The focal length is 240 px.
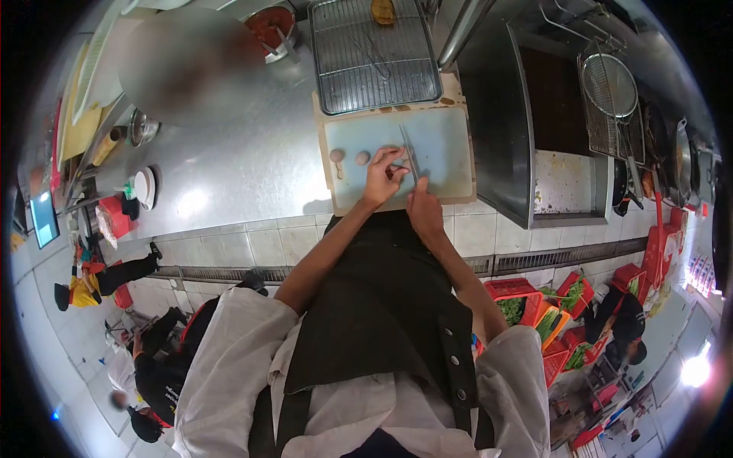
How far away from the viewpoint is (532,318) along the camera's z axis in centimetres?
139.9

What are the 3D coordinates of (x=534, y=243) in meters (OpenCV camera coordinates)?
(1.186, 0.036, 1.424)

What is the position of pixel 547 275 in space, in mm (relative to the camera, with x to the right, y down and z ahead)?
(1436, 303, 1513)

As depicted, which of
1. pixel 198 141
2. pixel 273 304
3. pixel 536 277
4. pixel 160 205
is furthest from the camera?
pixel 536 277

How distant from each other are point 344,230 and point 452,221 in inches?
45.33

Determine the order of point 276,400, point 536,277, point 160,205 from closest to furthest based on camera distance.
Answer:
point 276,400, point 160,205, point 536,277

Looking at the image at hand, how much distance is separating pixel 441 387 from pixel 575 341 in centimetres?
237.3

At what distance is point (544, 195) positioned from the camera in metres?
0.59

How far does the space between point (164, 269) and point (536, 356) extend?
326.1 centimetres

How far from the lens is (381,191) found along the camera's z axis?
0.51 metres

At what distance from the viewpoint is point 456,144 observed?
1.703 ft

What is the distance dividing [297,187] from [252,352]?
482 mm

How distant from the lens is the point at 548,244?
1402 millimetres

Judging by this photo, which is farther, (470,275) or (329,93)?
(329,93)

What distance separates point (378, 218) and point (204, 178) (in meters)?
0.61

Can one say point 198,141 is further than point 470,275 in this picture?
Yes

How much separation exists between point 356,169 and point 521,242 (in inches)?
55.25

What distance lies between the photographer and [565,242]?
135.7 cm

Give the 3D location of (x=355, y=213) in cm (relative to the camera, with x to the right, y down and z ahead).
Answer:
(-3.5, -5.2, 49.6)

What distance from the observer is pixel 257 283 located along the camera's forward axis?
1.60m

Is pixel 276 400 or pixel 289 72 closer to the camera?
pixel 276 400

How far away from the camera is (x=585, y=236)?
52.23 inches

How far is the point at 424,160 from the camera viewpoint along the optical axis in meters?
0.55
